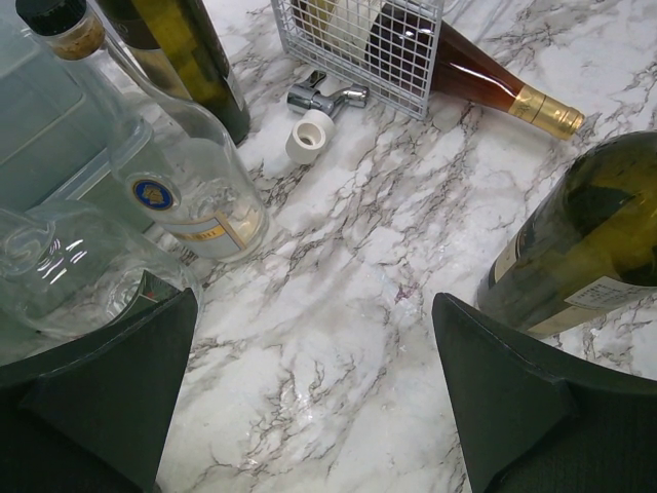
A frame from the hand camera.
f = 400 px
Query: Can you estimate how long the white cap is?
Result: 5.9 cm.
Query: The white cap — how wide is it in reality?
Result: 3.6 cm.
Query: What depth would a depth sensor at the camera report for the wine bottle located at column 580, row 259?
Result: 19.5 cm.
